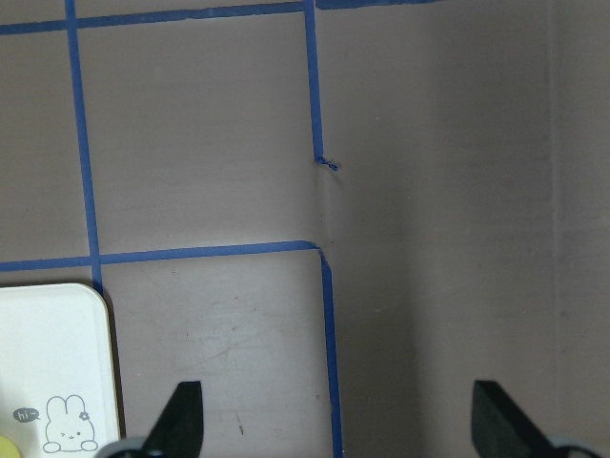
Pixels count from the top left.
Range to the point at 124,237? Depth: 46 centimetres.
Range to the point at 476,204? Depth: 46 centimetres.
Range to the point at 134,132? Depth: 45 centimetres.
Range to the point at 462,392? Depth: 47 centimetres.
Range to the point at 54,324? Depth: 46 centimetres.
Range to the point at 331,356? Depth: 47 centimetres.
